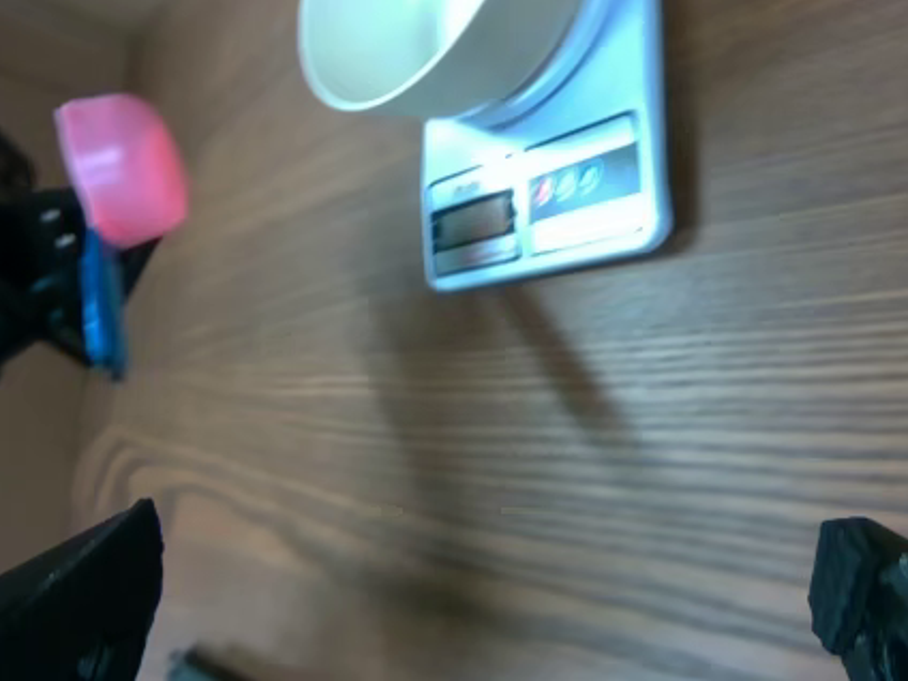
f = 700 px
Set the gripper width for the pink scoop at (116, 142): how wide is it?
4.8 cm.

